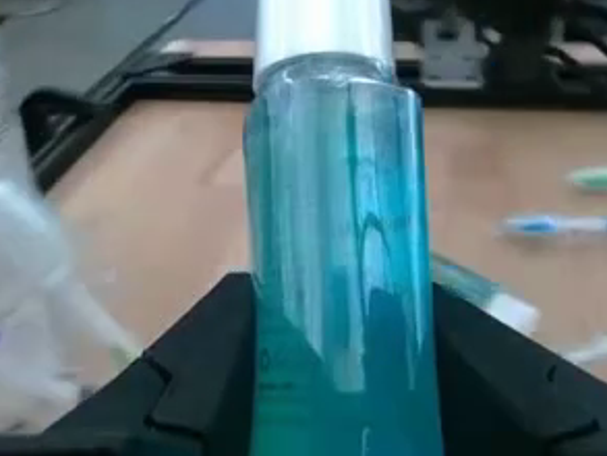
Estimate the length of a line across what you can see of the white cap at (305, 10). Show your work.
Real size ~ 2.1 cm
Edge pixels: (260, 13), (388, 5)
Size in pixels = sqrt((388 - 260)**2 + (13 - 5)**2) = 128 px
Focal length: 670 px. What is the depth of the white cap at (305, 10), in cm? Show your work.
Distance = focal length * real size / size in pixels = 670 * 2.1 / 128 = 11.0 cm
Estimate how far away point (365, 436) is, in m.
0.08
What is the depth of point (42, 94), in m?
0.60
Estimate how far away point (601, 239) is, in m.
0.42
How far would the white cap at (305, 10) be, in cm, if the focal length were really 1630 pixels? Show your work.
Distance = focal length * real size / size in pixels = 1630 * 2.1 / 128 = 26.7 cm
